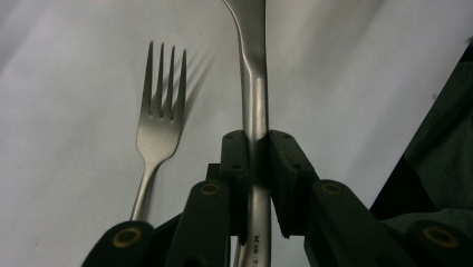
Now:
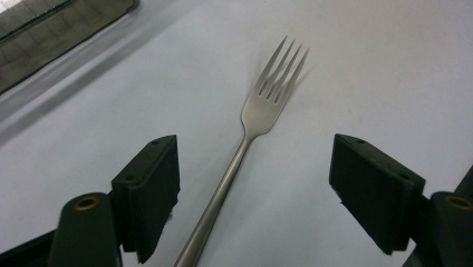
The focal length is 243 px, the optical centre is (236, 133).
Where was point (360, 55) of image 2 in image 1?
[274, 23]
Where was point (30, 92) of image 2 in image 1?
out of view
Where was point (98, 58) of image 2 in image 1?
out of view
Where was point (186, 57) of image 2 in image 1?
[53, 87]
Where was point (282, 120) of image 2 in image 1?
[187, 137]
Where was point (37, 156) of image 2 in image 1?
out of view
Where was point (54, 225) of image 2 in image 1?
out of view
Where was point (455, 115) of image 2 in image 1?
[398, 74]
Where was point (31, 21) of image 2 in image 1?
out of view
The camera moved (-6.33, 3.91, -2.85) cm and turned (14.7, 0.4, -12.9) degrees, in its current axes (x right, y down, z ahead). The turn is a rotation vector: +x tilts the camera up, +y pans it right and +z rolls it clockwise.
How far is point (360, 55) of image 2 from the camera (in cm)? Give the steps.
In image 1: (274, 23)
Lens distortion: small
With the camera's turn undone = (274, 23) rotated by (-14.7, -0.4, 12.9) degrees = (285, 101)
Disparity in x = 285 - 360 = -75 px
Pixels from centre = 285 - 236 = 49 px
Depth = (focal length · move right - pixels from centre · move ahead) / disparity = (243 · (-6.33) - 49 · (-2.85)) / (-75) = (-1538.19 - (-139.65)) / (-75) = -1398.54 / (-75) = 18.6 cm
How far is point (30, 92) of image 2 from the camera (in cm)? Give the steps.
In image 1: out of view, so can't triangulate
Depth by eye ≈ 14.6 cm
